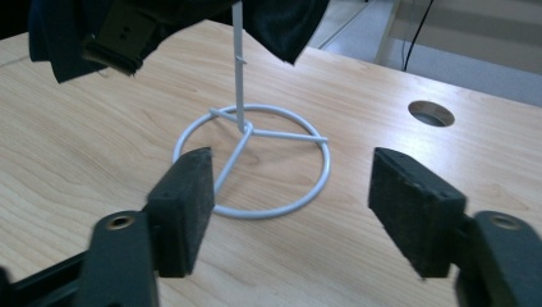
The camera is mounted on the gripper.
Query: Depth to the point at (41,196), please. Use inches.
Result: approximately 8.1 inches
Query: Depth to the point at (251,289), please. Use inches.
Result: approximately 6.6 inches
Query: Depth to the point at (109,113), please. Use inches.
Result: approximately 11.1 inches
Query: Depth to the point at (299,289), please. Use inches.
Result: approximately 6.6 inches
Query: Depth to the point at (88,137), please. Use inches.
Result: approximately 10.0 inches
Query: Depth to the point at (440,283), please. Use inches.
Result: approximately 6.9 inches
